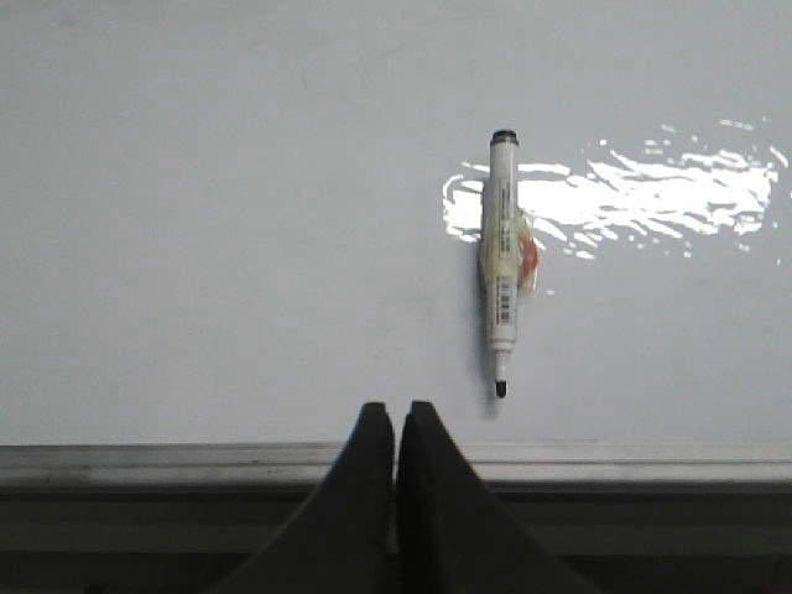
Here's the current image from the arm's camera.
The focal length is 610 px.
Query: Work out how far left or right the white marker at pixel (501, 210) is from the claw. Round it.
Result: Right: 0.06 metres
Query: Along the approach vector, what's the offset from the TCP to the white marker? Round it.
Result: 0.21 metres
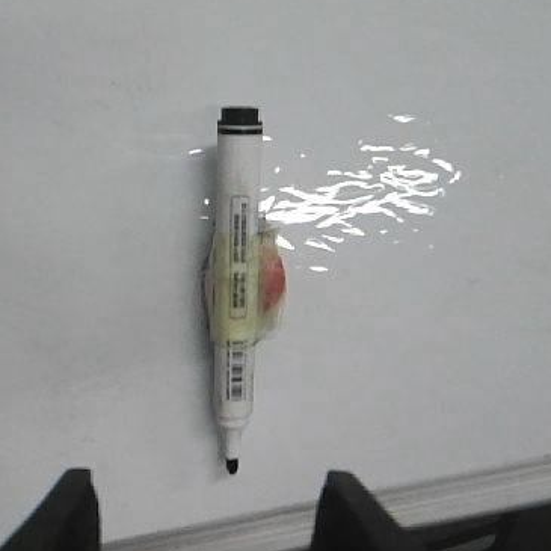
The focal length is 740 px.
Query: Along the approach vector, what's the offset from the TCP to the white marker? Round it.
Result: 0.15 metres
